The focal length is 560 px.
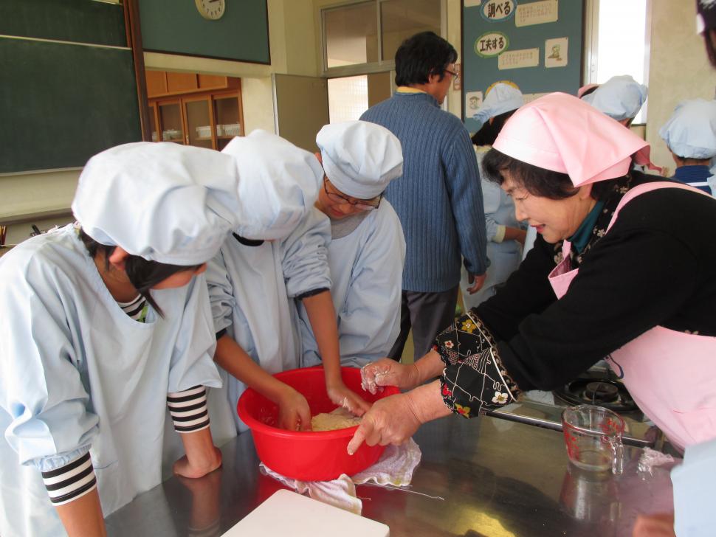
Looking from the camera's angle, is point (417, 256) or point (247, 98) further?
point (247, 98)

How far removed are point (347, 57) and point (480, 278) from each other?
3.24 meters

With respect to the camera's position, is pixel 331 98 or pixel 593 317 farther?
pixel 331 98

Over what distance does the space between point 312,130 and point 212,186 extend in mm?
4304

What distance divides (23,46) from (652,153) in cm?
372

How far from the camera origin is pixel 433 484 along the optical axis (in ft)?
3.09

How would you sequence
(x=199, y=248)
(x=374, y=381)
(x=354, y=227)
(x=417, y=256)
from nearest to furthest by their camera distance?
(x=199, y=248)
(x=374, y=381)
(x=354, y=227)
(x=417, y=256)

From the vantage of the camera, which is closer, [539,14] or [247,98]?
[539,14]

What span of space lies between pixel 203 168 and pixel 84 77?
2907 mm

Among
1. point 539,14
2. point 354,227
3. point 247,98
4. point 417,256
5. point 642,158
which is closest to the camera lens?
point 642,158

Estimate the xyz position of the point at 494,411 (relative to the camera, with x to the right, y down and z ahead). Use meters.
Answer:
(0.30, 0.31, 1.22)

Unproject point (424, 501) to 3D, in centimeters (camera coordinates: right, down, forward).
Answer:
(11, 38, 90)

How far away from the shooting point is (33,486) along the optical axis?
873 millimetres

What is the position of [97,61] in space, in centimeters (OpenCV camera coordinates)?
(-150, -119, 321)

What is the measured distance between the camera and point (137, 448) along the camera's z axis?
0.96 m

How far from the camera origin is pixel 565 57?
3.76 metres

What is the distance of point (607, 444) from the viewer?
0.98 meters

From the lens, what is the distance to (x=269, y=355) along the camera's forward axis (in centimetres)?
114

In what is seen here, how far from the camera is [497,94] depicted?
2.55 m

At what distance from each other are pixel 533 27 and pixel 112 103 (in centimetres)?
280

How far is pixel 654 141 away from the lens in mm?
3590

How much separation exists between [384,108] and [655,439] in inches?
56.9

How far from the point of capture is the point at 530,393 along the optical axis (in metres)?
1.36
